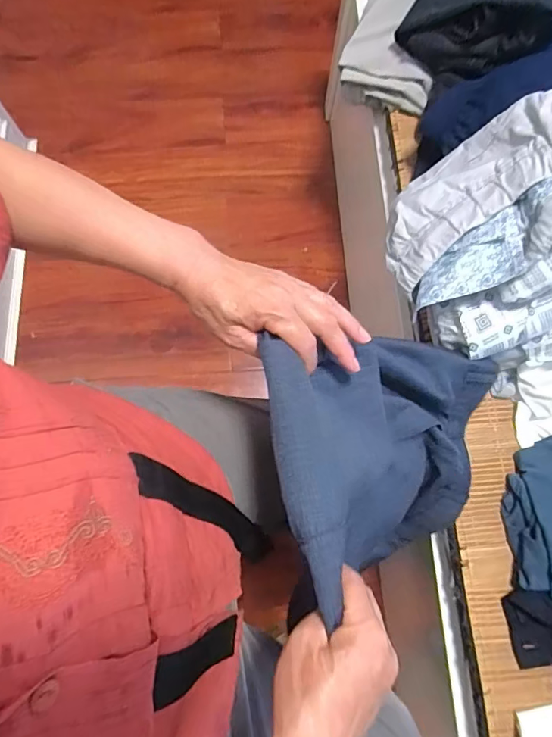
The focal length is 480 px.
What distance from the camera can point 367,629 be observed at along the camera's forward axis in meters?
0.31

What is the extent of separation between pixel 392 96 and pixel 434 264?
1.159 feet

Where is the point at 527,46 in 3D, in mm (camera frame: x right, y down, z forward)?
(323, -414, 593)

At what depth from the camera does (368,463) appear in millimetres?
411

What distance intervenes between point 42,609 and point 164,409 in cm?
26.9

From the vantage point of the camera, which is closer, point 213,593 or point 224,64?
point 213,593

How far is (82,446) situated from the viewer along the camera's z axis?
0.27m

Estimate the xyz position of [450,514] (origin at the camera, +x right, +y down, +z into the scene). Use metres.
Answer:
(0.219, 0.182, 0.610)

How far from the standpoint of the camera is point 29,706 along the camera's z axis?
20.7 cm

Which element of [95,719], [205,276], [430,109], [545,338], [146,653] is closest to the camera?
[95,719]

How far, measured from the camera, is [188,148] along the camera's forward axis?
1.16 metres

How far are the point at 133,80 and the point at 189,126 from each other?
0.21 metres

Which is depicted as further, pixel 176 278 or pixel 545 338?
pixel 545 338

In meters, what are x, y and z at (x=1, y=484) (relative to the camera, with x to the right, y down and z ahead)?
(-0.126, 0.052, 0.220)

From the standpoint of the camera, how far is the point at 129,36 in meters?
1.22

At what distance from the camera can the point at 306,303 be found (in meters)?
0.37

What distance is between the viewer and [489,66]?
63.1 centimetres

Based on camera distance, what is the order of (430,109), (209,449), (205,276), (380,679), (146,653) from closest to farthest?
(146,653) < (380,679) < (205,276) < (209,449) < (430,109)

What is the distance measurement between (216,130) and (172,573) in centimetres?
109.9

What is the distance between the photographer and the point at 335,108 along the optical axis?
3.700ft

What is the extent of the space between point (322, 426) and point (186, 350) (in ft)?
2.46

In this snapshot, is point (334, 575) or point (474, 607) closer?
point (334, 575)

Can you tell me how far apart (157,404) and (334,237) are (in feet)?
2.52
